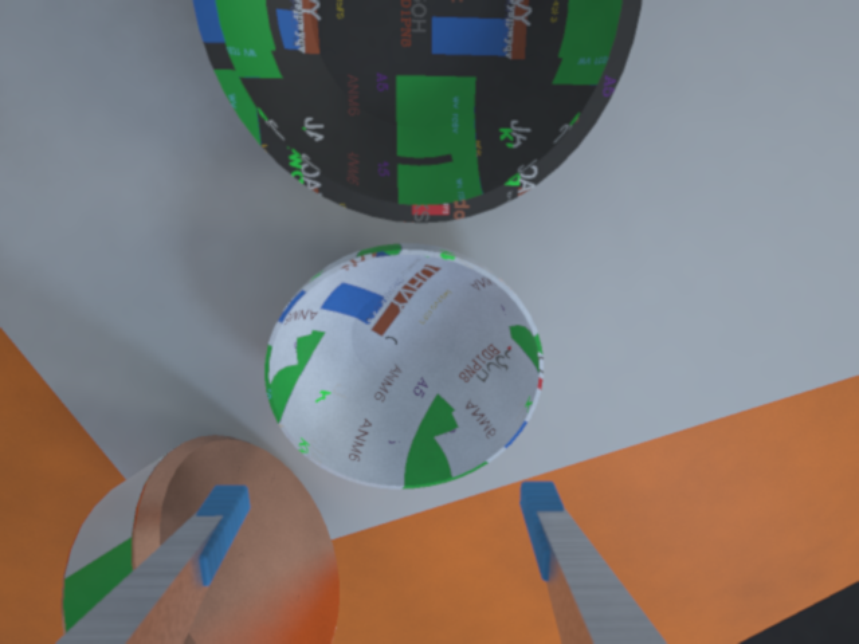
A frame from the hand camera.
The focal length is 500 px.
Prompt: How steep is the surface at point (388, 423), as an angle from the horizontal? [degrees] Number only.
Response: 42

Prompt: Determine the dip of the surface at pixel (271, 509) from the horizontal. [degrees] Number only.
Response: 90

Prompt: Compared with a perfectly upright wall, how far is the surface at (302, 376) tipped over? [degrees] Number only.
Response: 38

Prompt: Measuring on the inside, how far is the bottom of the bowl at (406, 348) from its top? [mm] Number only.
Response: 30

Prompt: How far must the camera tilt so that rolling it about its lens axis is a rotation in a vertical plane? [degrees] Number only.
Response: 64

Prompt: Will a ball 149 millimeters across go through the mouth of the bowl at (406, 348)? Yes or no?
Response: no

